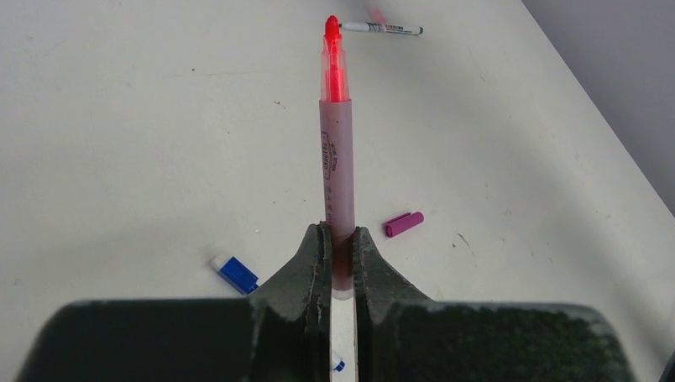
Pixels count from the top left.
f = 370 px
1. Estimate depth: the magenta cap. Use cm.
31.4 centimeters
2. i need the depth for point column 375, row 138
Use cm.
35.6 centimeters
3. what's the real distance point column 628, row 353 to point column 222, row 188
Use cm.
45.7 centimeters
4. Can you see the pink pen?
yes
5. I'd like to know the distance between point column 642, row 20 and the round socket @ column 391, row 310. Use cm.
not found
